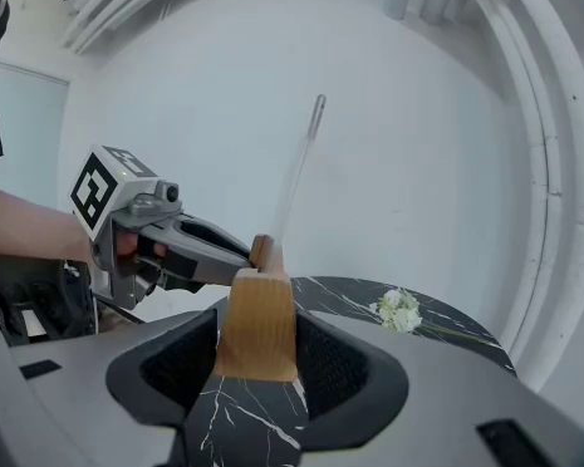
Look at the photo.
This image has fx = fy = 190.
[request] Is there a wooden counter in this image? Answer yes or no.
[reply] No
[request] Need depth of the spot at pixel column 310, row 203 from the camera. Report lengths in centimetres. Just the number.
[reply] 78.2
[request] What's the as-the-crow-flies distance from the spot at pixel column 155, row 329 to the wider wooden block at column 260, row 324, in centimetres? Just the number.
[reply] 5.0
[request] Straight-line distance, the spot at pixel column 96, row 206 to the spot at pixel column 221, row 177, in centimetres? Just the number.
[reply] 79.1
